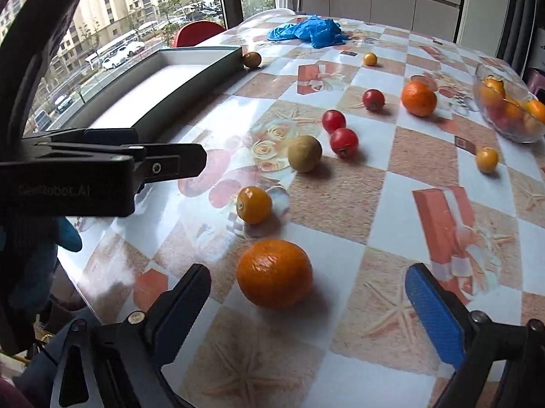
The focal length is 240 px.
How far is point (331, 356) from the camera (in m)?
0.103
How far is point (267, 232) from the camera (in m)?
0.149
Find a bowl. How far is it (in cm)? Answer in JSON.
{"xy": [497, 112], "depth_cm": 19.5}
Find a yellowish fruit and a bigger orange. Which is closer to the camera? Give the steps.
Yellowish fruit: pixel (486, 156), depth ≈ 16.5 cm
Bigger orange: pixel (275, 273), depth ≈ 10.0 cm
Compare the depths: 10.0 < 16.5
Closer to the camera: bigger orange
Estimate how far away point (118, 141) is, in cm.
15.3
